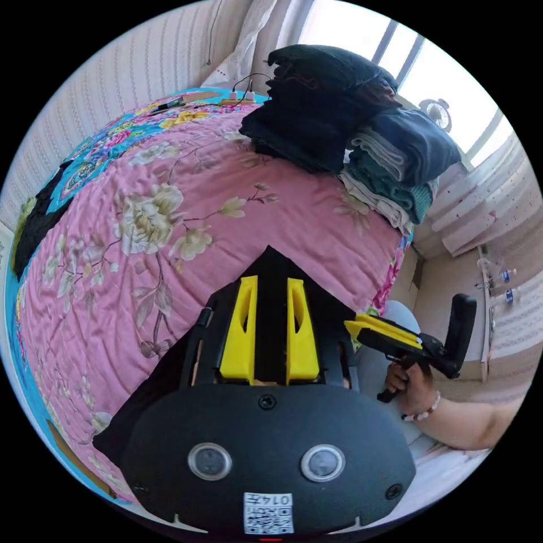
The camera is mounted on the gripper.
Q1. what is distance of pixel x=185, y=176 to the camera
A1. 293 millimeters

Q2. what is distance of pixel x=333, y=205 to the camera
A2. 333 millimeters

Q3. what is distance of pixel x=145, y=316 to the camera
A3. 197 millimeters

